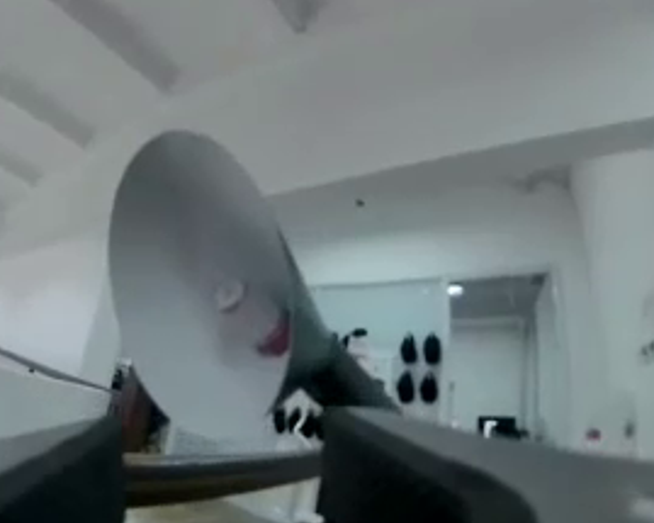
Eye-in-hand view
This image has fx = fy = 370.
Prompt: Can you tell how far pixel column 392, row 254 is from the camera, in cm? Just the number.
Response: 383.9

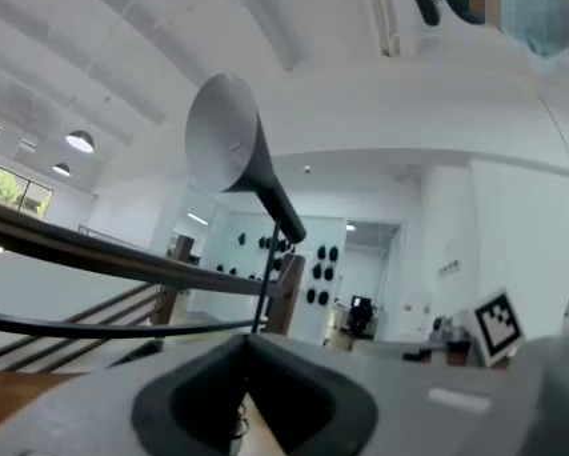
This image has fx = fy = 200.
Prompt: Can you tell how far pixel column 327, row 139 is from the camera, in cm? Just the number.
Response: 176.0

